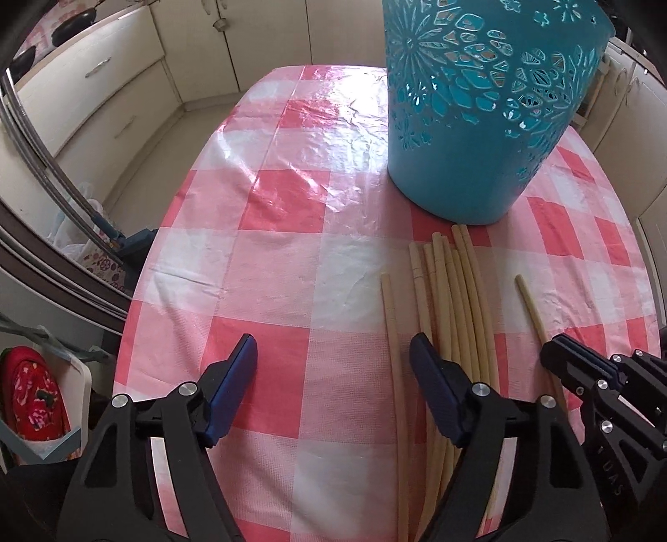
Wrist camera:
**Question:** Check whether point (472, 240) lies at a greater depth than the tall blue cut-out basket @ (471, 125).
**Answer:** yes

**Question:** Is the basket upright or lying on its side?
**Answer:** Upright.

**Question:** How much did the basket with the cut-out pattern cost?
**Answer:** Can't tell from the photo.

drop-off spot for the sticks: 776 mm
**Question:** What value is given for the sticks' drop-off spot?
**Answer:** 776 mm

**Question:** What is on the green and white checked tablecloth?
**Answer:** The checks are red or pink and white, not green; sticks and a basket are on it.

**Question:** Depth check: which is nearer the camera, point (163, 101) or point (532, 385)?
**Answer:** point (532, 385)

